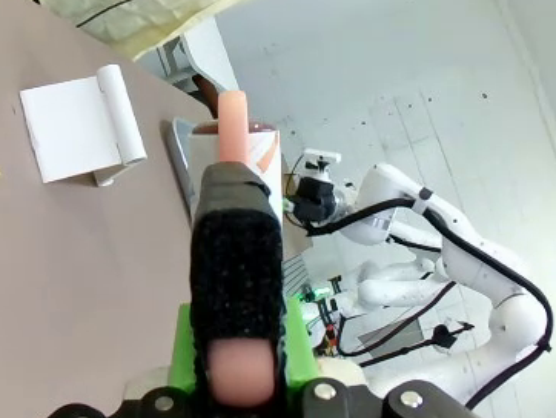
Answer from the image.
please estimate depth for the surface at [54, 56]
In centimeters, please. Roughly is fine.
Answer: 63 centimeters
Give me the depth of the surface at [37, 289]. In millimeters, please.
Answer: 457 millimeters
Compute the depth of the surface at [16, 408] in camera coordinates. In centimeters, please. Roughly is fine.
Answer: 37 centimeters
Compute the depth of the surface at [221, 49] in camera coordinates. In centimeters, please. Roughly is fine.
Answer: 190 centimeters
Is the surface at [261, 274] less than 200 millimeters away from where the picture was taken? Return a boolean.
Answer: true
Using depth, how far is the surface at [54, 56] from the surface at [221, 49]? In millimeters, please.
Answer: 1331 millimeters
